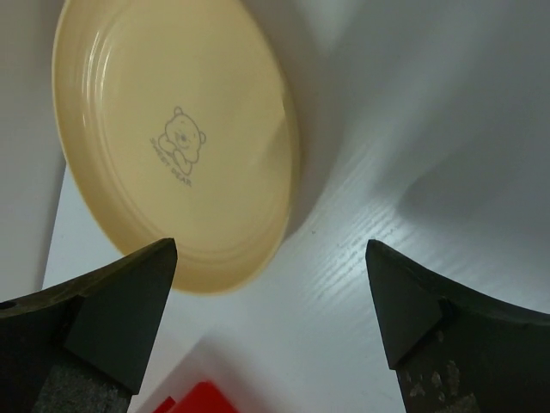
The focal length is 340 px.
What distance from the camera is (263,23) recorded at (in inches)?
6.73

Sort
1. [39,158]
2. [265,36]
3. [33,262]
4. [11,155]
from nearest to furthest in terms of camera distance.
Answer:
[265,36] → [11,155] → [39,158] → [33,262]

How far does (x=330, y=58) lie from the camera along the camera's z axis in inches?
6.27

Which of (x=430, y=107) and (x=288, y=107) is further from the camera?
(x=288, y=107)

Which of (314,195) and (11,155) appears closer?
(314,195)

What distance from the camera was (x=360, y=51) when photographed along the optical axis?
0.498 feet

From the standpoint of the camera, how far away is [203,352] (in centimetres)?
28.9

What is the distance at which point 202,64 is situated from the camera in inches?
7.70

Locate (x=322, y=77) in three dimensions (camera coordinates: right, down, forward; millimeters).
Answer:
(20, -62, 164)

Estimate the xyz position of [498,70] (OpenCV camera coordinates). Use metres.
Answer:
(0.083, -0.051, 0.128)

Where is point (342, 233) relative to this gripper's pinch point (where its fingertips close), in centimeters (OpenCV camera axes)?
(3.8, -0.3, 3.4)

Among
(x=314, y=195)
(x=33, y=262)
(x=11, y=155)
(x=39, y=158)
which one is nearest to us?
(x=314, y=195)

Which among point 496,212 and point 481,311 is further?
point 496,212

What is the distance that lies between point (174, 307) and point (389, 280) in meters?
0.227

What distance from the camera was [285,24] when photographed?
0.542 ft

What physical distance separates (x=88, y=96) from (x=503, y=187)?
27.1 centimetres

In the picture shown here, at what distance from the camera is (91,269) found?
355 mm

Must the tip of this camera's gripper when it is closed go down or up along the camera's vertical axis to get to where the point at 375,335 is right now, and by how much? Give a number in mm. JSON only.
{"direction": "down", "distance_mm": 56}

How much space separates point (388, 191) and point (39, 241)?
0.397 meters

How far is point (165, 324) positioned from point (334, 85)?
25.7cm

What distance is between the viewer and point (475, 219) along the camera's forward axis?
148 mm

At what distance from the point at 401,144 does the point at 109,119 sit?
211 mm

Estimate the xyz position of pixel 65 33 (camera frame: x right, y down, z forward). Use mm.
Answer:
(-144, -113, 221)

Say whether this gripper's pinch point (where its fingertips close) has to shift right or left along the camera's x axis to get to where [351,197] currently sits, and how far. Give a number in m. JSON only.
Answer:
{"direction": "right", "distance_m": 0.042}

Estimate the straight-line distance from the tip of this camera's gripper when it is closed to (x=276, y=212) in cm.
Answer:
5.4

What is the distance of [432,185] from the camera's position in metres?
0.153
